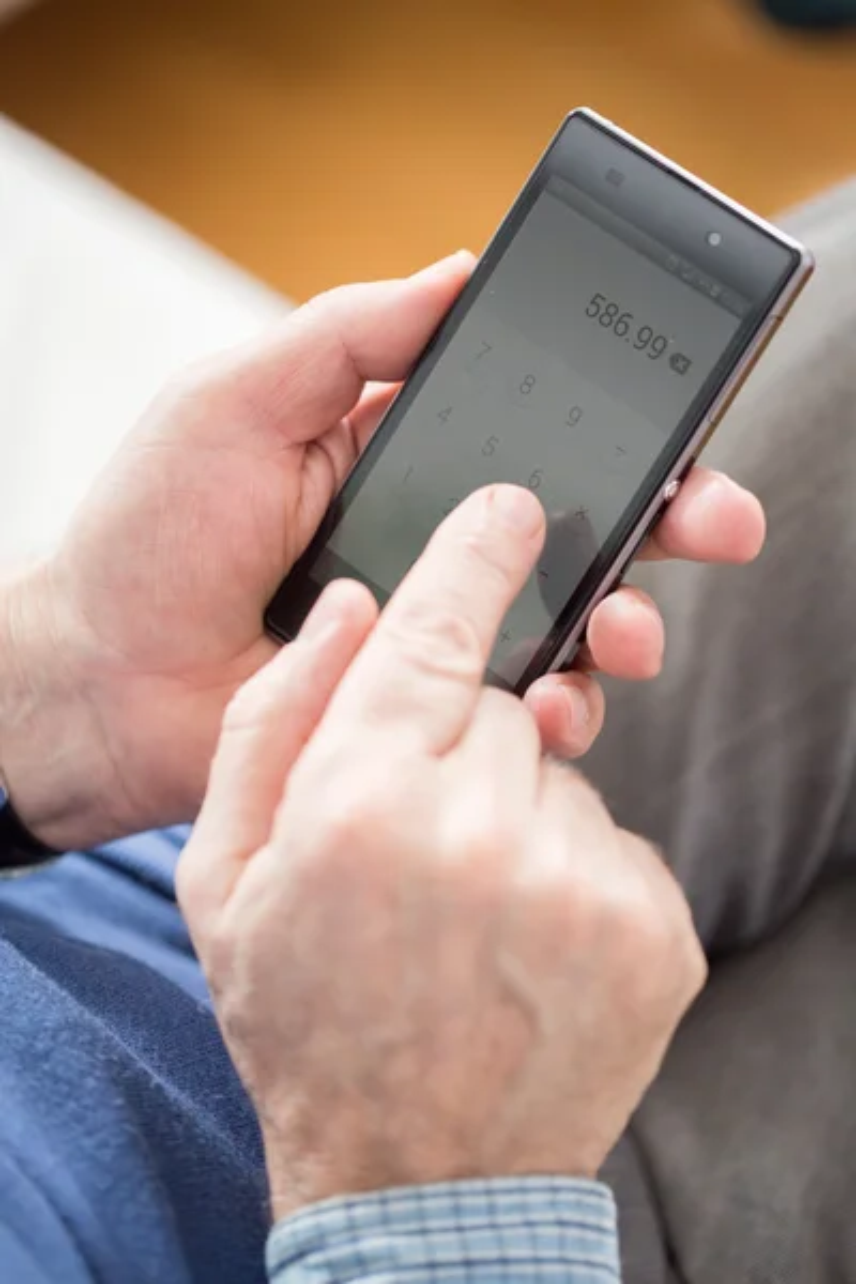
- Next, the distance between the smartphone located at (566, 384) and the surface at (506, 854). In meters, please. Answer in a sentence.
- My estimate is 0.137 metres.
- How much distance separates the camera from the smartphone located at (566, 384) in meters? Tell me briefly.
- 0.472 metres, roughly.
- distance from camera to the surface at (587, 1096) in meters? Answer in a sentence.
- That's 0.382 metres.
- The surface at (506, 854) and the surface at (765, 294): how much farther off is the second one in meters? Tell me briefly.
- Estimated 0.078 metres.
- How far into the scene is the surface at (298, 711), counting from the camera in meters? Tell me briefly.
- 0.392 metres or so.
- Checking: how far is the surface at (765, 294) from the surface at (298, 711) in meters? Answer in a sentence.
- It's about 0.135 metres.
